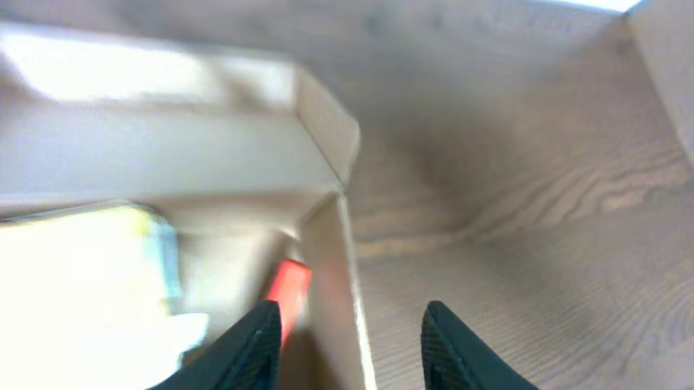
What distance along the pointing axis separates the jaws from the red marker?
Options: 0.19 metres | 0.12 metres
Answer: 0.12 metres
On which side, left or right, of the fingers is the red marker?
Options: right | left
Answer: left
